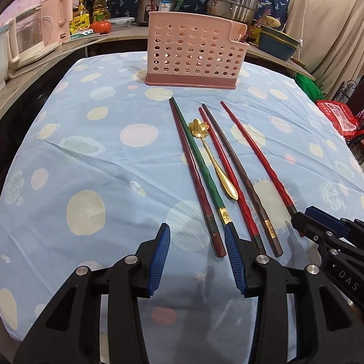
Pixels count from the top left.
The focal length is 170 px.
Prompt: Please identify which of the pink holder at (193, 56) and the gold spoon at (213, 159) is nearest the camera.
Response: the gold spoon

Prompt: Tell me: the spot at (255, 129) or the maroon chopstick at (193, 179), which is nearer the camera?
Response: the maroon chopstick at (193, 179)

Prompt: How far does the spot at (234, 153) lie from the point of view of this shot?
Response: 20.1 cm

Prompt: Compute the depth of the spot at (208, 208) in camera coordinates.
Response: 16.0 cm

Prompt: In this image, is the spot at (290, 121) over 40 cm away from the camera?
Response: no

